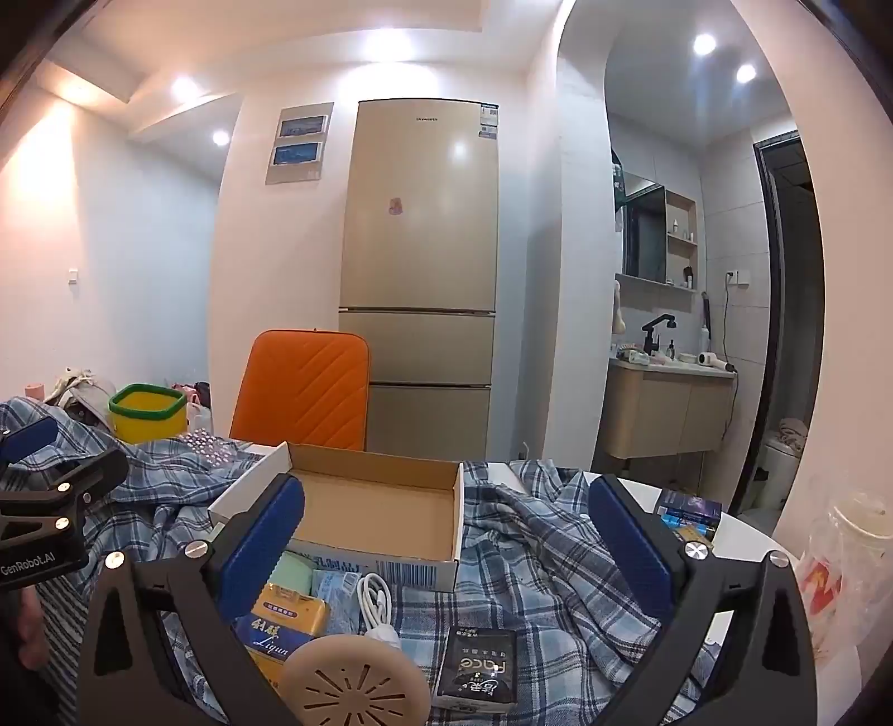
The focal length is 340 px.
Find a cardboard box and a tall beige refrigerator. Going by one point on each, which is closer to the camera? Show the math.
Cardboard box: pixel (377, 512), depth ≈ 35.7 cm
Tall beige refrigerator: pixel (423, 190), depth ≈ 101.5 cm
Comparison: 35.7 < 101.5
Answer: cardboard box
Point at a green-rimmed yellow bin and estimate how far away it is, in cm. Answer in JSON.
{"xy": [153, 401], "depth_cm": 42.2}
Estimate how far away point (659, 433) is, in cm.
129.2
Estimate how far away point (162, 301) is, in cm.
228.2
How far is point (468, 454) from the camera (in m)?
1.188
